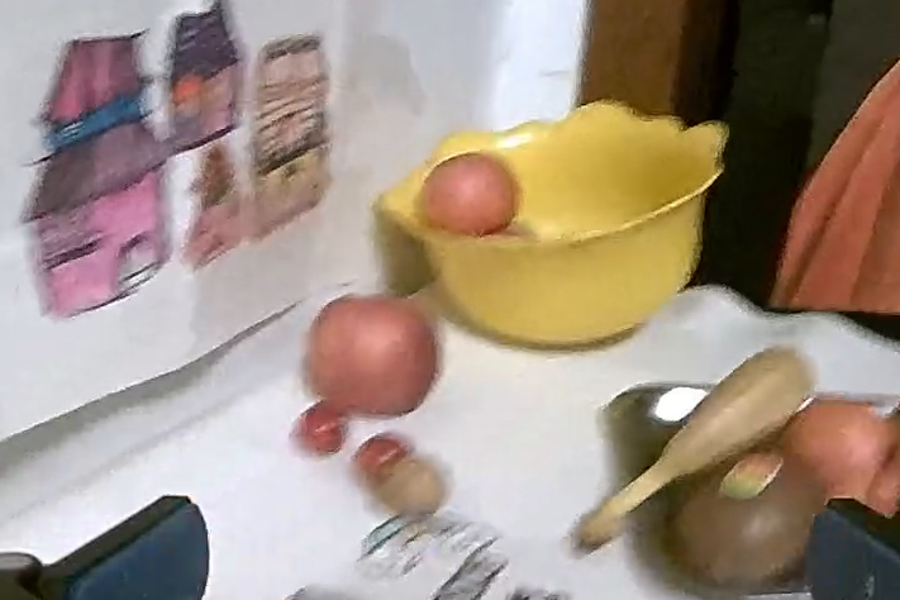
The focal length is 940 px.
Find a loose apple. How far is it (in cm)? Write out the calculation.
Position in the image: (371, 353)
Edge pixels: (304, 357), (439, 357)
Size in pixels = 439 − 304 = 135 px
Physical size ≈ 7.0 cm
Depth = focal length × physical size ÷ size in pixels = 940 × 7.0 ÷ 135 = 48.7 cm
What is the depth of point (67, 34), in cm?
32.6
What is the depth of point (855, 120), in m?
0.98
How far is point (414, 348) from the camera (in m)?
0.47
